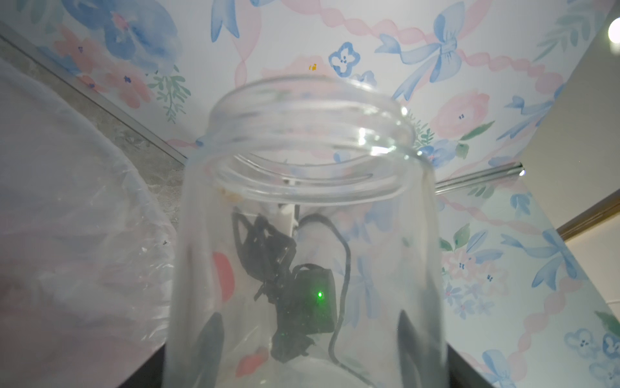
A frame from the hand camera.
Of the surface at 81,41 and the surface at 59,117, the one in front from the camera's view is the surface at 59,117.
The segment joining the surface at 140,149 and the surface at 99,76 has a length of 136 millimetres.
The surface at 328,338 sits 176 millimetres from the camera.
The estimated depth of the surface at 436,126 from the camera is 590 millimetres.
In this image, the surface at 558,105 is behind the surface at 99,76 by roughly 157 millimetres.
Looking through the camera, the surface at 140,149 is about 468 millimetres away.
